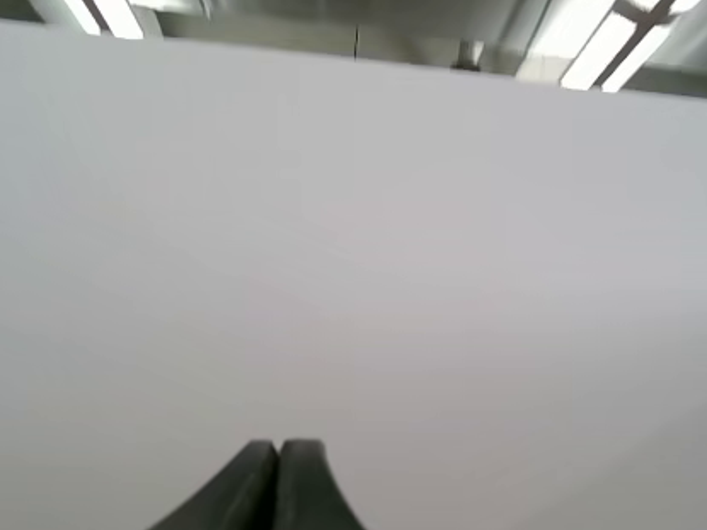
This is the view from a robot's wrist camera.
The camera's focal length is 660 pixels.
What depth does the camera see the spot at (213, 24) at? 2.919 m
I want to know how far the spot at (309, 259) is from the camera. 0.524 m
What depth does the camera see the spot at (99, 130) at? 0.539 m
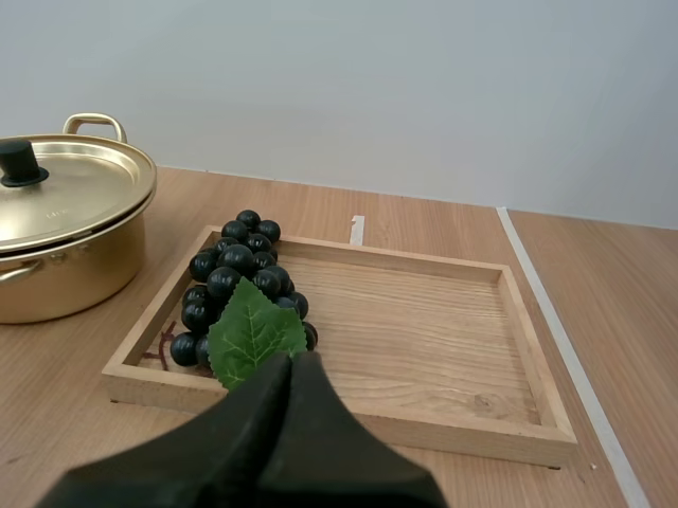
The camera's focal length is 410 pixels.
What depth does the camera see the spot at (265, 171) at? 0.485 m
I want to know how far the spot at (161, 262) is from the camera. 0.346 m
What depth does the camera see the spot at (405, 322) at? 0.301 m
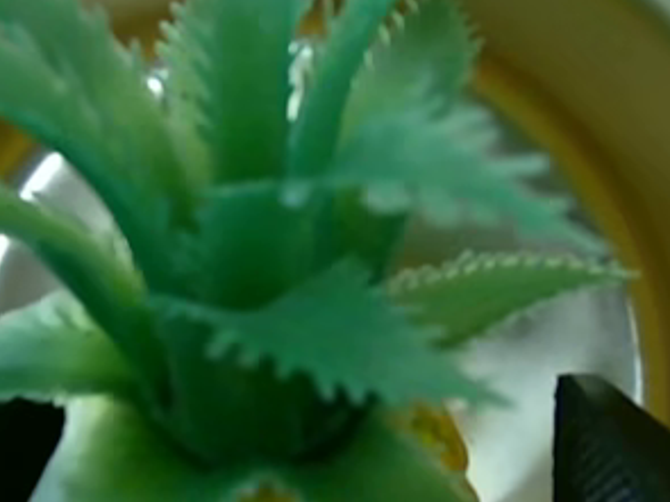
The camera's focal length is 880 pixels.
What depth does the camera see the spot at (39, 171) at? 0.161 m
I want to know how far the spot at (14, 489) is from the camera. 0.107 m
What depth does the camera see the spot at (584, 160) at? 0.144 m
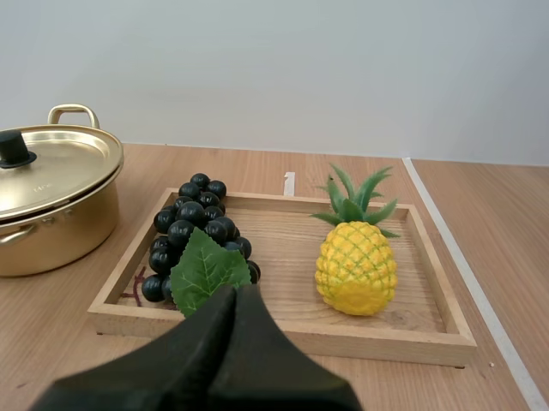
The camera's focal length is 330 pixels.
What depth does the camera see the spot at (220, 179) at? 0.419 m
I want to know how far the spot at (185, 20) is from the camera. 0.393 m
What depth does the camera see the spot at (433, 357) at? 0.224 m
